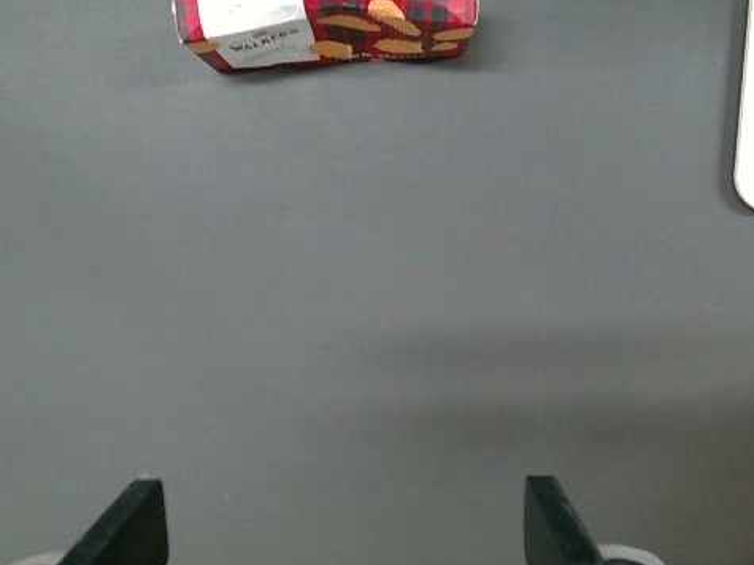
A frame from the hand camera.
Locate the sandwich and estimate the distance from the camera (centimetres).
This image doesn't seem to have a sandwich in it.
Point to the box, then give the depth in centimetres.
(x=326, y=18), 43.0 cm
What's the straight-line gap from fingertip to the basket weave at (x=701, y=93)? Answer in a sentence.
I can't see the basket weave here.
